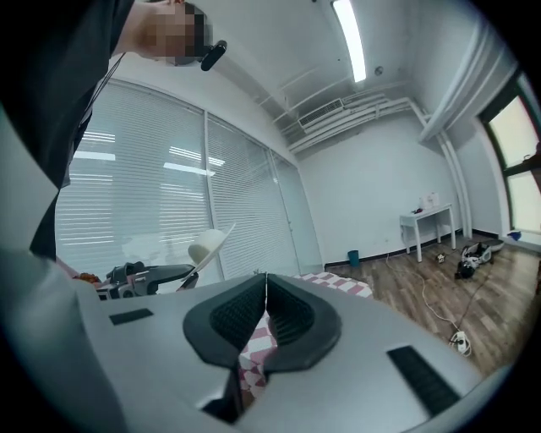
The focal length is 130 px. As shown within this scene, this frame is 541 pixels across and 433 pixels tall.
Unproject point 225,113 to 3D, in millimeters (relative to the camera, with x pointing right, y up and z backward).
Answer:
(-525, 1173, -1221)

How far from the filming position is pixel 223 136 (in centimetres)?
115.2

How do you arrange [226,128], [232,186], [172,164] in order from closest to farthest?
[172,164] < [232,186] < [226,128]

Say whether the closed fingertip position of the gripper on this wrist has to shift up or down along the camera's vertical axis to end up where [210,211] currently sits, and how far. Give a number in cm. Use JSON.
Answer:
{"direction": "up", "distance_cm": 7.7}

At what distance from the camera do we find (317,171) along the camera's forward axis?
106.37 inches

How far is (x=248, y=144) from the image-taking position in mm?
1479

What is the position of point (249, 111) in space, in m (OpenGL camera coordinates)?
(-0.330, 1.655, -1.715)

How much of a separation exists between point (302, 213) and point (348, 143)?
6.357 ft

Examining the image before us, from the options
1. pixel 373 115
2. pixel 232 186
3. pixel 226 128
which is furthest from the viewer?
pixel 373 115

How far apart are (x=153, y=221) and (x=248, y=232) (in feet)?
2.312

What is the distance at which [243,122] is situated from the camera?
4.870ft

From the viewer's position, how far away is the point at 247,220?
1123mm

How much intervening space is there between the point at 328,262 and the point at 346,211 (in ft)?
3.752

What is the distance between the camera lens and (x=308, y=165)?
2803mm

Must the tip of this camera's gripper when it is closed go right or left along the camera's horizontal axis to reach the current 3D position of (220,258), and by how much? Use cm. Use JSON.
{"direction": "left", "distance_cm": 32.7}

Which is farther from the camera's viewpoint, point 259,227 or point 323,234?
point 323,234

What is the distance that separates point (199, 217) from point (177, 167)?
1.251ft

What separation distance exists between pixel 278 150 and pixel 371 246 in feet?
8.409

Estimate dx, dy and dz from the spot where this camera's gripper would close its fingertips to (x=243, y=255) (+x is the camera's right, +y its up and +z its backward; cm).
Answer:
(-20.8, -27.3, -86.1)

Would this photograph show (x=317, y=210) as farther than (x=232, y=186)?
Yes

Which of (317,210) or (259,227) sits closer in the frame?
(259,227)

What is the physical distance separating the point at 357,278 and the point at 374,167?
7.033 ft

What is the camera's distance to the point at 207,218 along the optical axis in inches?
32.40

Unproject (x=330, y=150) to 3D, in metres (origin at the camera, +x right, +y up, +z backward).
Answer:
(1.350, 1.455, -2.568)

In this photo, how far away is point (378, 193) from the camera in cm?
204.9

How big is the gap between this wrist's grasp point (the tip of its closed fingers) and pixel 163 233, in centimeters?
74.3

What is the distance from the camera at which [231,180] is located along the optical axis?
1091mm
